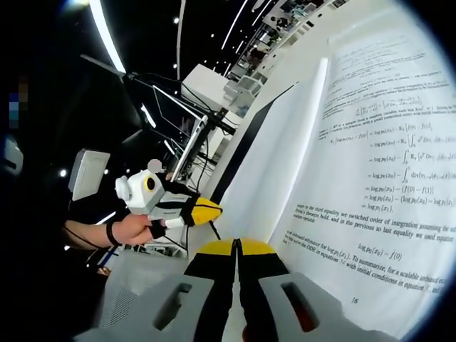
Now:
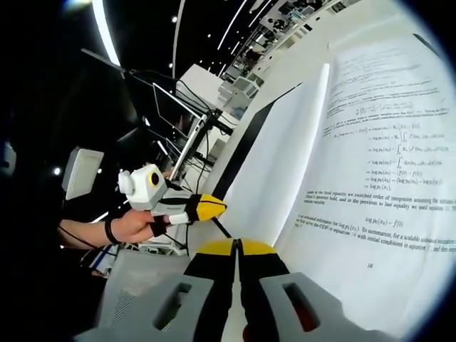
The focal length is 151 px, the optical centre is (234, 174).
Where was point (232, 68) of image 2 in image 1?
[237, 67]
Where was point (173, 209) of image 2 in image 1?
[169, 214]
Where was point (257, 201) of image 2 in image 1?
[249, 210]
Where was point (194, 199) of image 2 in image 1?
[190, 203]
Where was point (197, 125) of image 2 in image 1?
[198, 126]
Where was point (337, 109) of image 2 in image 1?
[334, 109]
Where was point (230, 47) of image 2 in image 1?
[234, 46]
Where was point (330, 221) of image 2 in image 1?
[318, 243]
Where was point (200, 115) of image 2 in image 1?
[201, 116]
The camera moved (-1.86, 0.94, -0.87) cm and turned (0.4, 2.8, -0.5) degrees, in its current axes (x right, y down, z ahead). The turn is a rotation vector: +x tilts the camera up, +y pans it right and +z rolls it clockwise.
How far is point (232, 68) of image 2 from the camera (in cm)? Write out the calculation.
Same point in image 1: (237, 67)
Lens distortion: too large to triangulate
Depth by eye ≈ 427.2 cm
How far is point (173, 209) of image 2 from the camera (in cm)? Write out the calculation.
Same point in image 1: (169, 214)
Lens distortion: too large to triangulate
Depth by eye ≈ 23.7 cm
